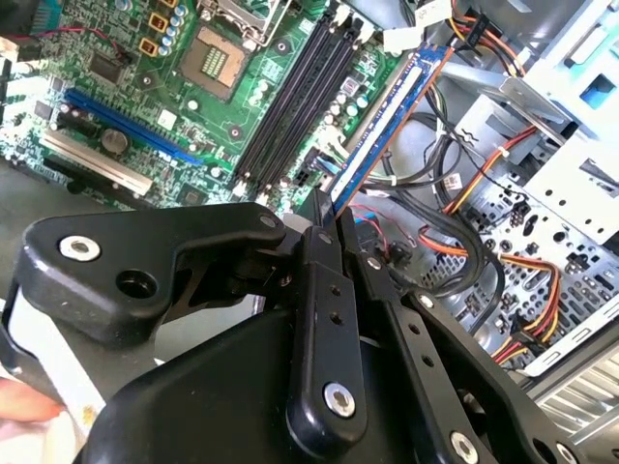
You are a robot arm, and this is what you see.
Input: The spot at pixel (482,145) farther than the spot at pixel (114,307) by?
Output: About 21.7 centimetres further away.
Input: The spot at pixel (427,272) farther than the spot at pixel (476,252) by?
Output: About 11.9 centimetres further away.
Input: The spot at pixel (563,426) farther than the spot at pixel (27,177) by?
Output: About 21.1 centimetres further away.
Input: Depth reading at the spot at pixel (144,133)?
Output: I'd say 31.1 centimetres.
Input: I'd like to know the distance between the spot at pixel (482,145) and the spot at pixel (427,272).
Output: It comes to 15.0 centimetres.
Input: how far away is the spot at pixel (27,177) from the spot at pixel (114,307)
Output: About 33.4 centimetres.
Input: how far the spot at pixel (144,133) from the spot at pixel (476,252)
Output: Approximately 27.3 centimetres.
